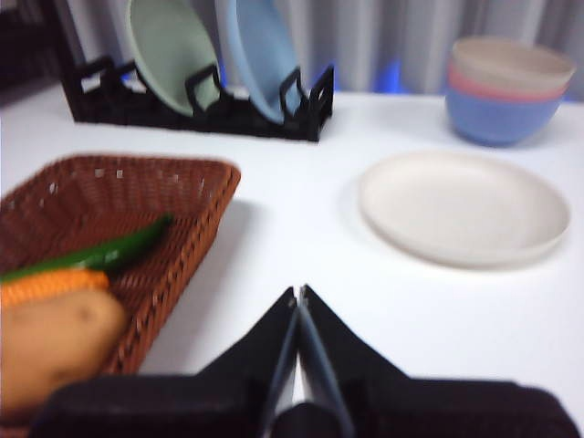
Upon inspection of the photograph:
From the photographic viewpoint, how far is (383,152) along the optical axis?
554mm

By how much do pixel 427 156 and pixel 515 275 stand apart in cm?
18.4

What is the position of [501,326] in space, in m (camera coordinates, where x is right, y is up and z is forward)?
(0.151, -0.081, 0.309)

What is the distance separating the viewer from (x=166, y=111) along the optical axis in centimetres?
62.4

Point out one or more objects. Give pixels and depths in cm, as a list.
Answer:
- corn (50, 286): 27.4 cm
- cucumber (96, 253): 32.2 cm
- potato (55, 347): 22.1 cm
- cream plate (464, 208): 43.0 cm

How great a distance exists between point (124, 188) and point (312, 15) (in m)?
0.469

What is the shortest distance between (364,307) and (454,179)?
227mm

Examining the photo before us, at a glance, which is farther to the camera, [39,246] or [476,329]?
[39,246]

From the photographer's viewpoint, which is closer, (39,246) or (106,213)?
(39,246)

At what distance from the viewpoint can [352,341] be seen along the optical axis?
93mm

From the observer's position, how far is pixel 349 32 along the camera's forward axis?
703 mm

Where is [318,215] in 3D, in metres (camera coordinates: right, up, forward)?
(0.020, 0.002, 0.434)

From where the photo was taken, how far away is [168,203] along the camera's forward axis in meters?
0.412

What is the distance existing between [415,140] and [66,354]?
0.497 meters

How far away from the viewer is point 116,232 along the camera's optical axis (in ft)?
1.293

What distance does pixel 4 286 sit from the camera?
27.6 centimetres

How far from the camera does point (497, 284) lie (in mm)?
345

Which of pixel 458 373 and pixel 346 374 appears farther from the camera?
pixel 458 373
